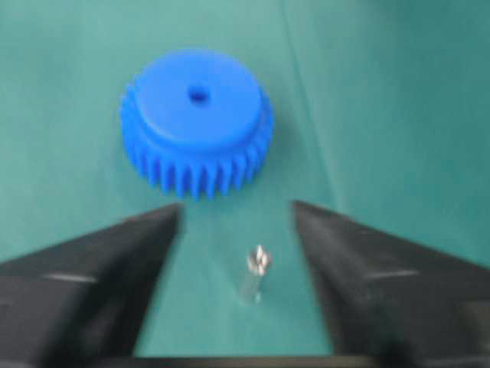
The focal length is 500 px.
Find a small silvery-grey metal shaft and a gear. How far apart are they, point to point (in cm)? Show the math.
Small silvery-grey metal shaft: pixel (253, 284), depth ≈ 24.2 cm
Gear: pixel (196, 116), depth ≈ 26.6 cm
Gap across the image ≈ 9.0 cm
Depth gap = 26.6 - 24.2 = 2.4 cm
Distance = √(gap across the image² + depth gap²) = √(9.0² + 2.4²) = 9.3 cm
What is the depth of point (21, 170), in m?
0.286
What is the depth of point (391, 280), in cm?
8.7
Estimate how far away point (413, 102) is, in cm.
33.6
